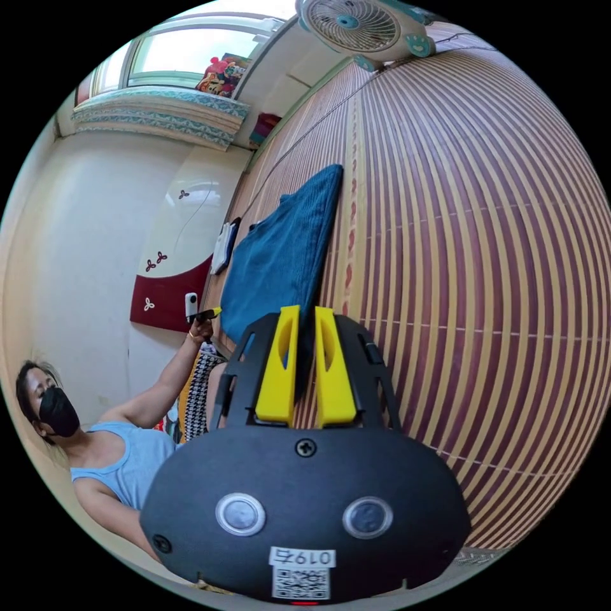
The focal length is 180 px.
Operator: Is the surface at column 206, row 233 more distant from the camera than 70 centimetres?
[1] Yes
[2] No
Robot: 1
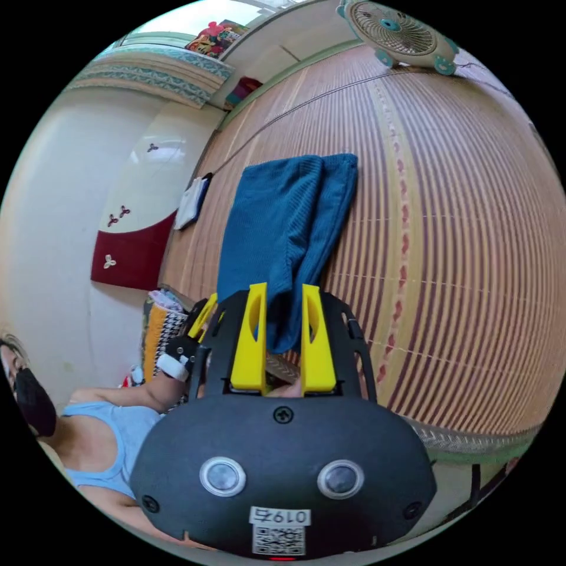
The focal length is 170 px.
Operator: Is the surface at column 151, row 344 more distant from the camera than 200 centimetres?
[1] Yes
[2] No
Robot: 2
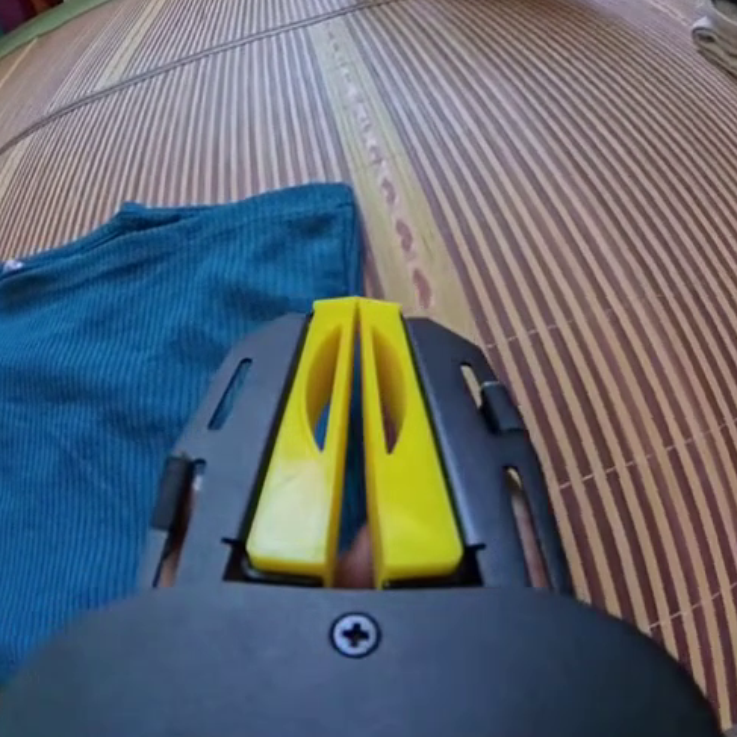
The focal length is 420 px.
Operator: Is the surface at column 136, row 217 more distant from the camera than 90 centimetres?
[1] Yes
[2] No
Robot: 2
